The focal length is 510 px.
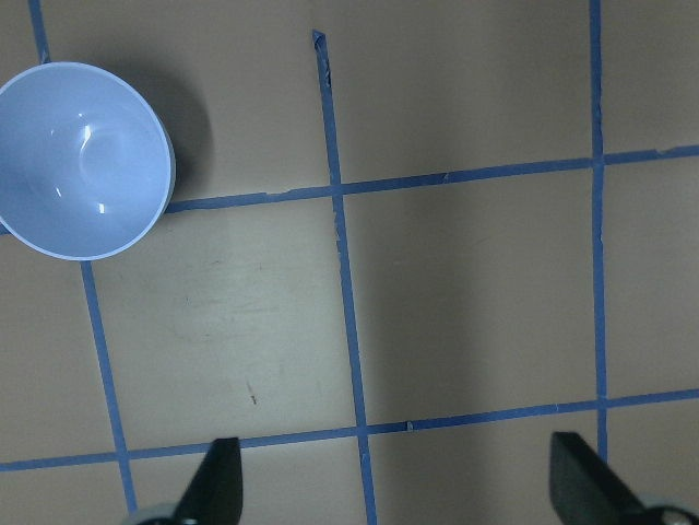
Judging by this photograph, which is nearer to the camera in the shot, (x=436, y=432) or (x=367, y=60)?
(x=367, y=60)

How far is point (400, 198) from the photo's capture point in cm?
46.7

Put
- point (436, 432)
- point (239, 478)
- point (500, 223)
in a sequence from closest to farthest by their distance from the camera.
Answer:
point (239, 478) → point (500, 223) → point (436, 432)

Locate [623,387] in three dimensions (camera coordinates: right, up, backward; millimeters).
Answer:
(267, -121, -498)

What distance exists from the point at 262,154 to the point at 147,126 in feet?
0.325

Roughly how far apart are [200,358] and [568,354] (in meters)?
0.357

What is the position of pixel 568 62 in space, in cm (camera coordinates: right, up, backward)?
(19.2, 17.9, -44.9)

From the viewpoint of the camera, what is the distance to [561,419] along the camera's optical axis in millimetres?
505

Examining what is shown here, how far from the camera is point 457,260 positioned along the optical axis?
1.566 ft

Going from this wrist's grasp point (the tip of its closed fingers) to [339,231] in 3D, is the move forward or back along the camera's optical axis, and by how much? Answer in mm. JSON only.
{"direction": "forward", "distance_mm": 311}

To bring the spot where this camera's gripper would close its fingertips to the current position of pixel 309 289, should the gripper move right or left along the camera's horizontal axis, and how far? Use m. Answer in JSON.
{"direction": "left", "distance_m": 0.053}

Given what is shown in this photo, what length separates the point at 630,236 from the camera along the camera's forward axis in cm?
47.3

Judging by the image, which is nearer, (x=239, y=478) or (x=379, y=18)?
(x=239, y=478)

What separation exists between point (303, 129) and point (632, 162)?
301mm

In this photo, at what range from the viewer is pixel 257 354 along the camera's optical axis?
0.489 m

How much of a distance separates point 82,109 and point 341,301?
279mm

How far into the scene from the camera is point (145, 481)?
508 mm

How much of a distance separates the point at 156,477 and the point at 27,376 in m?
0.159

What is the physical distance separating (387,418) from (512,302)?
0.548ft

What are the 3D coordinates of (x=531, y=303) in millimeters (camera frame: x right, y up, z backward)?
(171, -37, -485)

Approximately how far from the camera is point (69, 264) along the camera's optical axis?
18.54 inches

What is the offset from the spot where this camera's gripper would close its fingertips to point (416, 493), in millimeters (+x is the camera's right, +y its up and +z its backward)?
(53, -176, -356)

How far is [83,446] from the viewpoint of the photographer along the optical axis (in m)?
0.501

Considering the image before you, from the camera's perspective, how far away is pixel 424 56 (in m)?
0.447

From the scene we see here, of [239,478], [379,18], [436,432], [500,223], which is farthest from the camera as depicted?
[436,432]

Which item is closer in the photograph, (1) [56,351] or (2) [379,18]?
(2) [379,18]

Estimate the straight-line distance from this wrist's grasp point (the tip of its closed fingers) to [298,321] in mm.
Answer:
330
